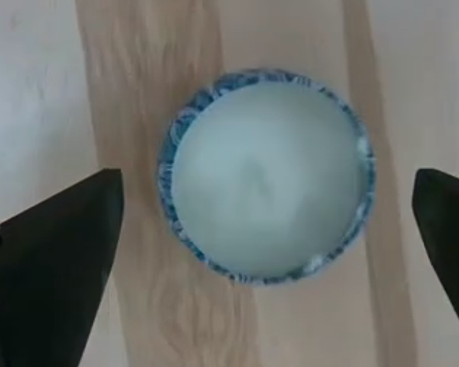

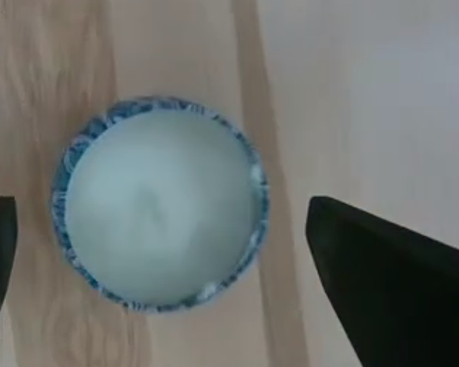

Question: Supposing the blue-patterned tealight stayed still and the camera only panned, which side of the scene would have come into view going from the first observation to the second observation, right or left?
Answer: right

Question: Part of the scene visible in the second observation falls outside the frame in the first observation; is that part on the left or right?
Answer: right

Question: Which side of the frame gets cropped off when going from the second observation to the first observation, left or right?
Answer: right

